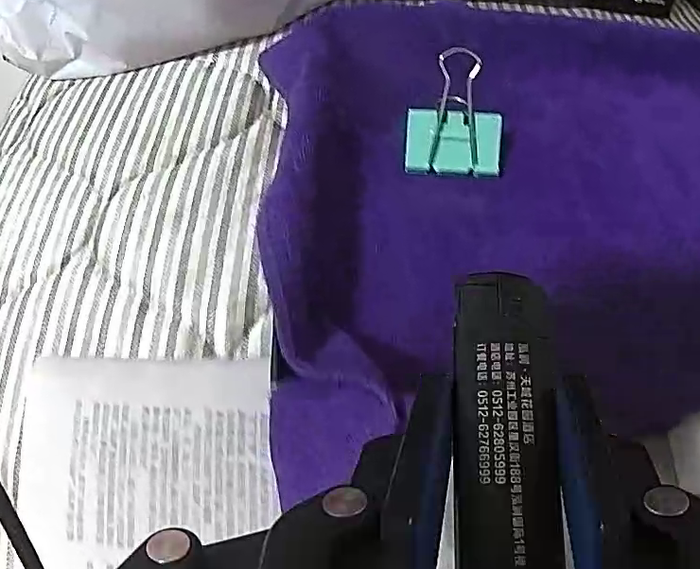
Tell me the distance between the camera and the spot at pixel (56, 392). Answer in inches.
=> 8.1 in
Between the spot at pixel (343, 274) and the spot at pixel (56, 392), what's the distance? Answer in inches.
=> 4.9 in
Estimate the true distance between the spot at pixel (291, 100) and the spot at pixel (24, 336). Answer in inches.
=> 6.2 in
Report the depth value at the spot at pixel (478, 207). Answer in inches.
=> 9.4 in
